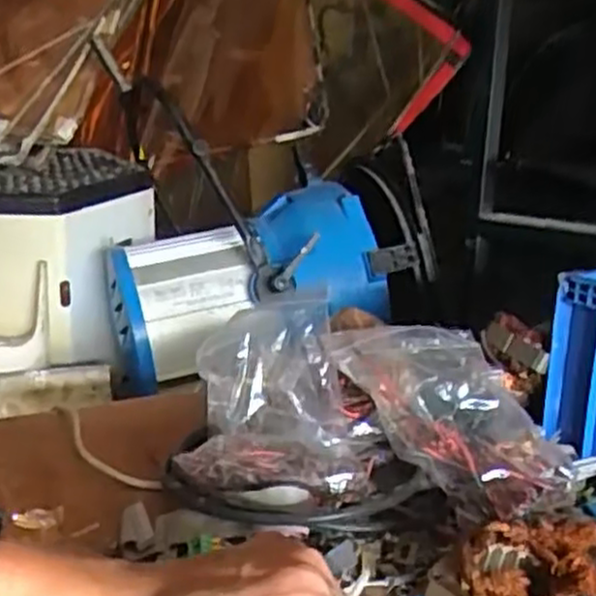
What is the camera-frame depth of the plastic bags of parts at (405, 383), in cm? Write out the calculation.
Edges: (172, 457), (572, 490)
Real span across the view ≈ 36.3 cm
Span in pixels = √((572 - 172)² + (490 - 457)²) = 401 px
Focal length ≈ 760 px
Depth = focal length × real span / span in pixels = 760 × 36.3 / 401 = 68.8 cm
